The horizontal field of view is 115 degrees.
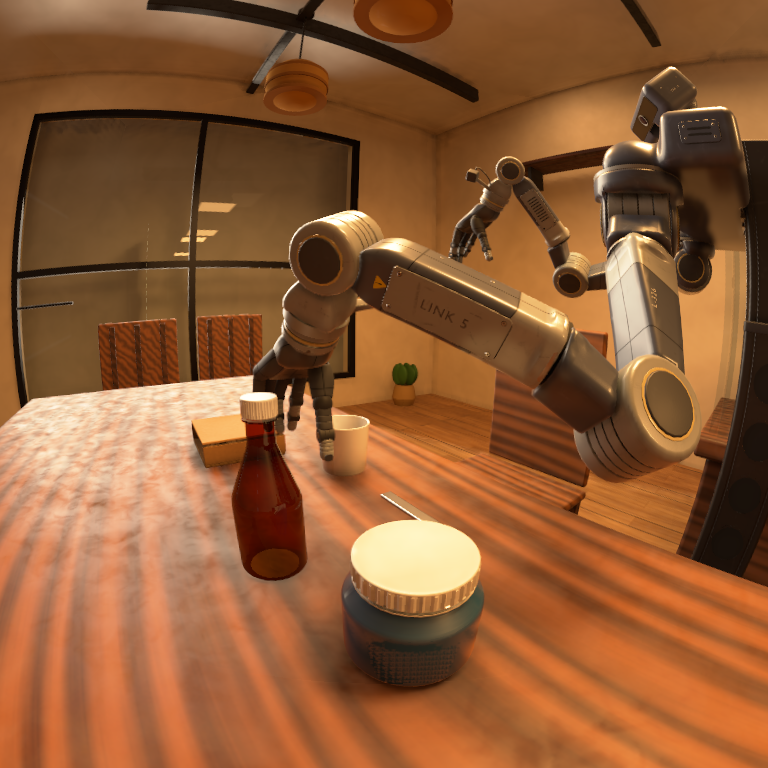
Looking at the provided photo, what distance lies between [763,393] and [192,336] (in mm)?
3402

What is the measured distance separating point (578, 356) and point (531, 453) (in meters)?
1.147

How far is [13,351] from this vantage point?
2.023m

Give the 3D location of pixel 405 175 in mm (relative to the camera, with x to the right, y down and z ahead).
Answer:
(244, -2371, 3893)

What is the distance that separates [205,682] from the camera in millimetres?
187

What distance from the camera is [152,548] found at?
1.085 ft

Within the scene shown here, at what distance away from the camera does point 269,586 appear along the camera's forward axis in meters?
0.303

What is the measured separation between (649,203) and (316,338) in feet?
1.386

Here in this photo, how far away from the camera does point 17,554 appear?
252mm

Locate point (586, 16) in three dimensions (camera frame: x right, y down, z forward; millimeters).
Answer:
(1418, -2573, 1497)

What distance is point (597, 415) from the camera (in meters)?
0.261

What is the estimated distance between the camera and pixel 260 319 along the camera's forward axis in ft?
7.906

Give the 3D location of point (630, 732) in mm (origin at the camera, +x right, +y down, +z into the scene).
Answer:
(158, 223, 133)

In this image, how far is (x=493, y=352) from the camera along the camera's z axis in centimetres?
28.6

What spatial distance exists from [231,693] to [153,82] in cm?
400.3

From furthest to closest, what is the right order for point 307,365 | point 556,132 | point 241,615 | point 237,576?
point 556,132, point 307,365, point 237,576, point 241,615

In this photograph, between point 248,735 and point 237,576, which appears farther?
point 237,576

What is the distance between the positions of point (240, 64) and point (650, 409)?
3803 millimetres

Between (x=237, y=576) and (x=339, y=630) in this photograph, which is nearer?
(x=339, y=630)

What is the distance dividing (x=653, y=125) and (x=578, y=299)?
2755mm

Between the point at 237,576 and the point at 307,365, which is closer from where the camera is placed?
the point at 237,576

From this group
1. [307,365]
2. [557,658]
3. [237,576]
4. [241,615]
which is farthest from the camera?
[307,365]

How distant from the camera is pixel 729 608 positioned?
8.18 inches
